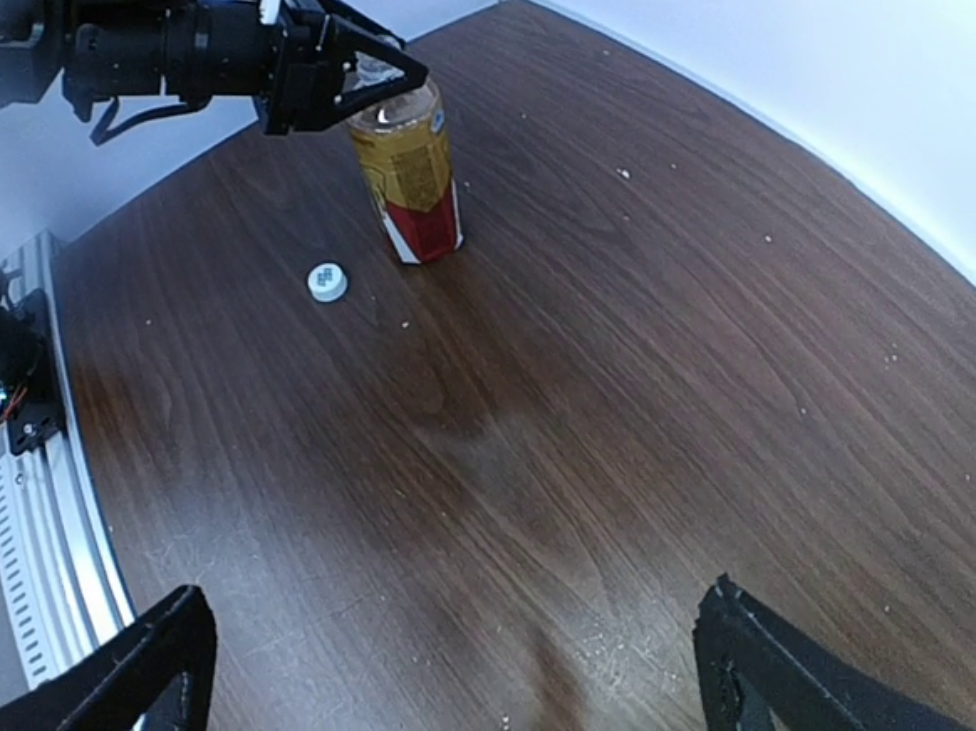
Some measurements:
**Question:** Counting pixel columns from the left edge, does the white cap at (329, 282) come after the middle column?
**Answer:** No.

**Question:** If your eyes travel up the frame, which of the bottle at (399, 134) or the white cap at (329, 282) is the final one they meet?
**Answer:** The bottle.

